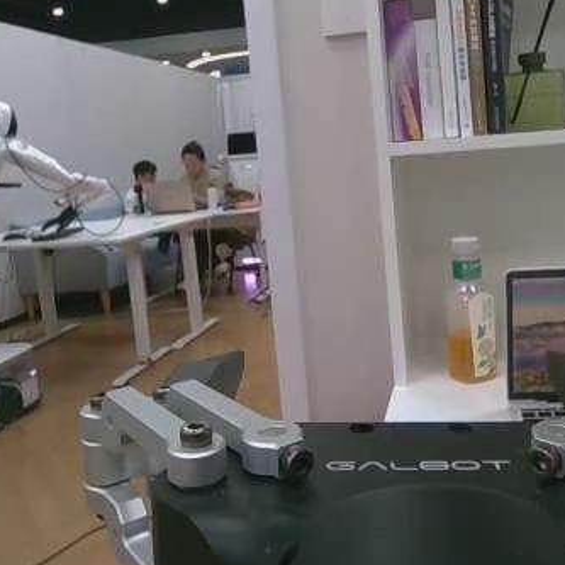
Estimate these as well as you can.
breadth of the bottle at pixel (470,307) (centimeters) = 6.2
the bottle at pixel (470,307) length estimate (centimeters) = 20.3
